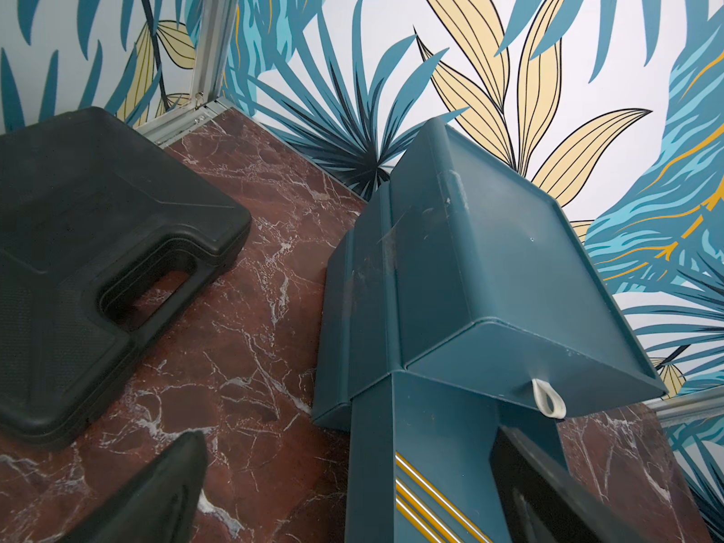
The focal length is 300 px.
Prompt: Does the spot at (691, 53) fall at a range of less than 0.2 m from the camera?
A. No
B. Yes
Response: A.

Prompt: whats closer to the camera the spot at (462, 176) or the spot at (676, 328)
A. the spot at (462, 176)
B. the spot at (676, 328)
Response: A.

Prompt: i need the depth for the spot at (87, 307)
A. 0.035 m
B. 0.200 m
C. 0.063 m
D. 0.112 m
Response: B.

